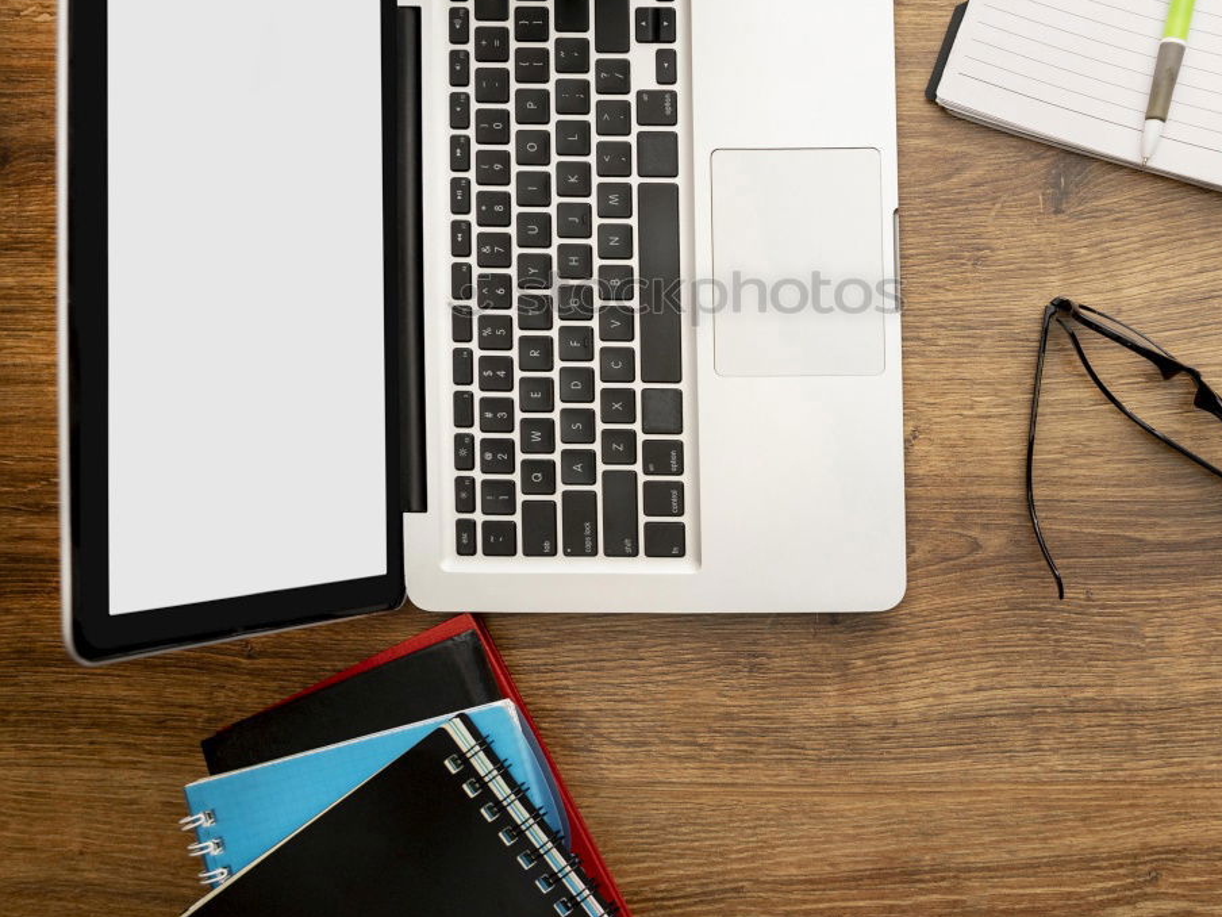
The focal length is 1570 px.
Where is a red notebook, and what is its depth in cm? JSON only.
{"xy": [473, 683], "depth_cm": 71.6}
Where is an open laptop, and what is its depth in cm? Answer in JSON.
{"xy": [457, 244], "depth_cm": 71.8}
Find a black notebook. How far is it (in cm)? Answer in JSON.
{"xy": [361, 705], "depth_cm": 72.2}
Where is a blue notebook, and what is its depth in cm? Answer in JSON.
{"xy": [330, 778], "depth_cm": 70.1}
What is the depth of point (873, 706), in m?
0.733
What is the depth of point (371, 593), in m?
0.653
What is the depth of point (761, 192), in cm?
71.8
